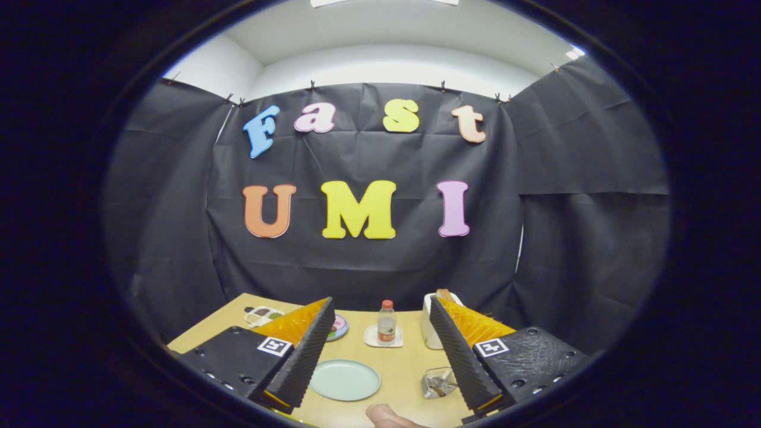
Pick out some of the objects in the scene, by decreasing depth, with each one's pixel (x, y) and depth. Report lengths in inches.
yellow letter: [401, 116]; 35.8 in
black curtain: [416, 138]; 35.6 in
orange letter: [467, 116]; 35.5 in
yellow letter: [374, 207]; 35.3 in
purple letter: [452, 192]; 35.0 in
purple letter: [318, 117]; 34.8 in
orange letter: [253, 195]; 33.2 in
blue letter: [256, 128]; 32.8 in
colorful round plate: [340, 327]; 24.2 in
white square tray: [370, 334]; 23.1 in
paint palette: [260, 315]; 22.4 in
clear plastic bottle: [386, 323]; 19.4 in
white tissue box: [431, 340]; 18.6 in

